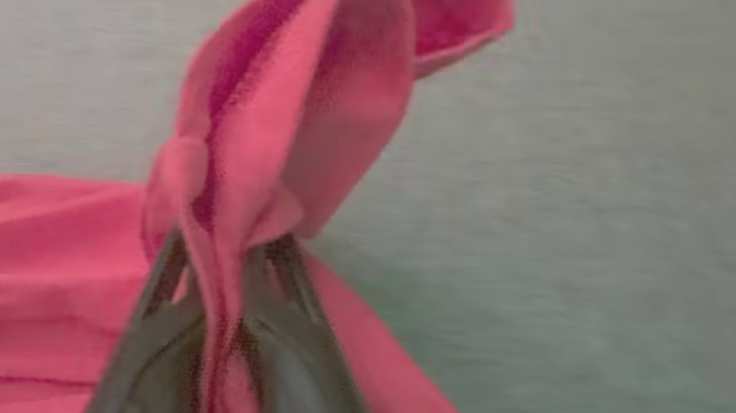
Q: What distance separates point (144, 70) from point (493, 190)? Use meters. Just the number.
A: 0.151
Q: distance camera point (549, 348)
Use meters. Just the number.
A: 0.207
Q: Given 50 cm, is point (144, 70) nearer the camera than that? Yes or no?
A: yes
